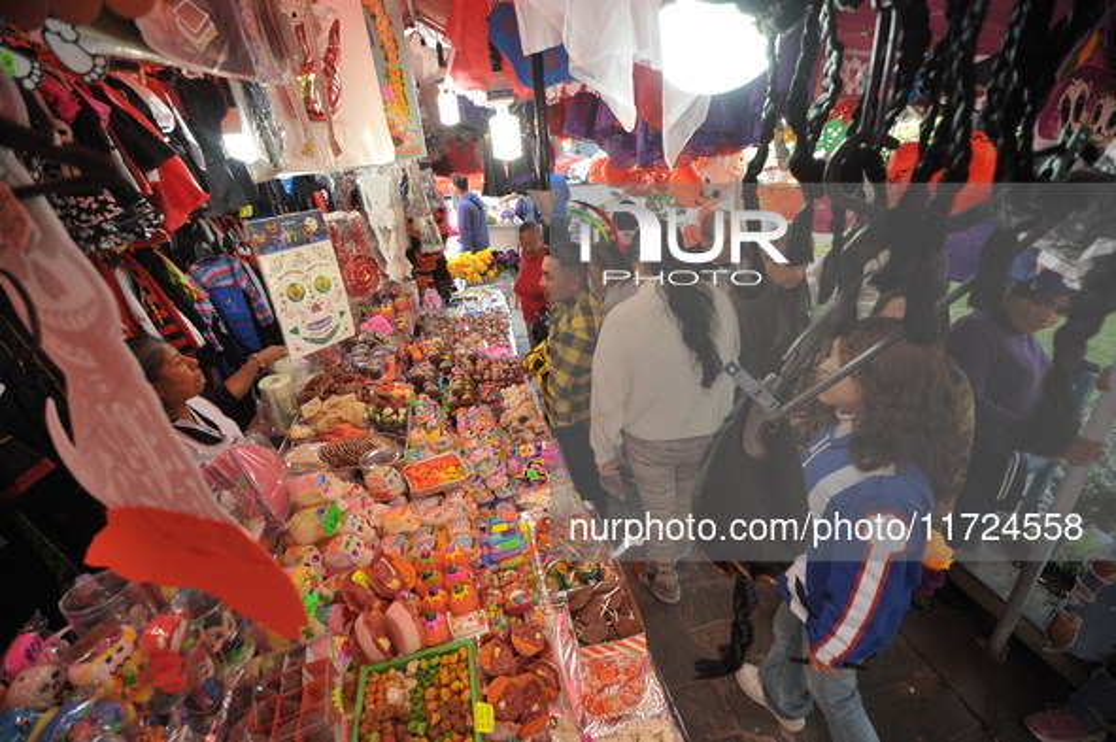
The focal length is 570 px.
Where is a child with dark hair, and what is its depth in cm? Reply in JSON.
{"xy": [858, 563], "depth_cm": 146.9}
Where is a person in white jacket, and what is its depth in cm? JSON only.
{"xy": [663, 399], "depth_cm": 249.8}
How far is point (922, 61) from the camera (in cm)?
101.6
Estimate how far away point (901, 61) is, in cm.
100.7
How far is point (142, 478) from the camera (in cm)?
85.9
